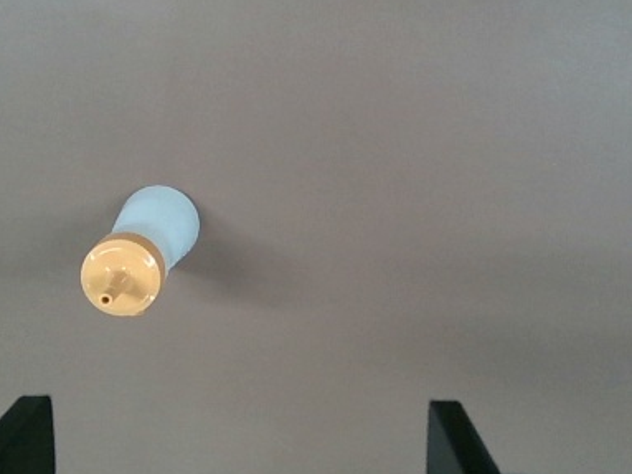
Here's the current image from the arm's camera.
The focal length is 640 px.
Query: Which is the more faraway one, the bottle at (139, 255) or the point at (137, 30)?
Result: The point at (137, 30).
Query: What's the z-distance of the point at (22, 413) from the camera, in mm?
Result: 136 millimeters.
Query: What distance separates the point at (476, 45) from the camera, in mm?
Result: 540 millimeters.
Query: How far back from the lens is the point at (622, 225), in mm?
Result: 583 millimeters.
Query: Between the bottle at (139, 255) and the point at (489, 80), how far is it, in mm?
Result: 331 millimeters.
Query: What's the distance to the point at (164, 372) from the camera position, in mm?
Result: 609 millimeters.
